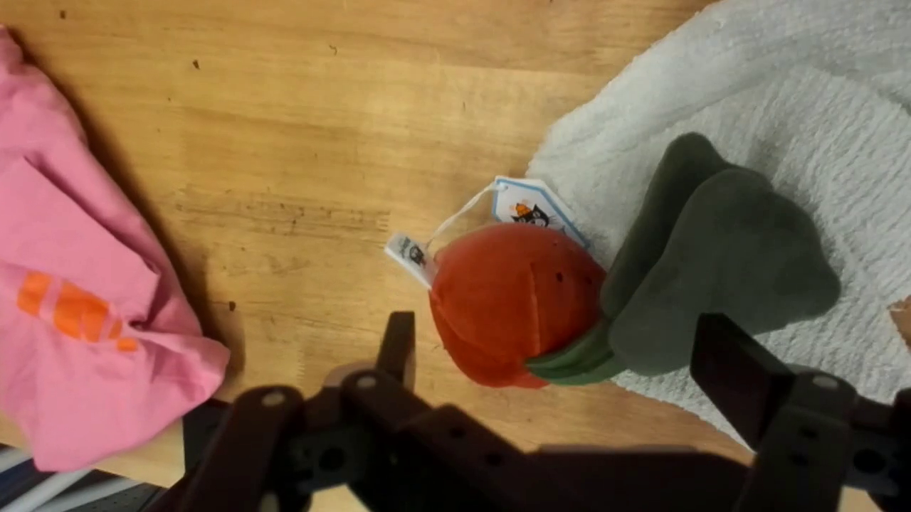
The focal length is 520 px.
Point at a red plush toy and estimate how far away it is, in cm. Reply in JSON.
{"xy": [512, 298], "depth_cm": 19.3}
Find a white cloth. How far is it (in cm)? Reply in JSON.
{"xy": [848, 142], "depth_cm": 20.1}
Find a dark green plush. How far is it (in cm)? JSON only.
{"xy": [746, 262], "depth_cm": 18.1}
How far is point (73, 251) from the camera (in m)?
0.299
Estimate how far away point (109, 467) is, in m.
0.379
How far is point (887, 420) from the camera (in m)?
0.111
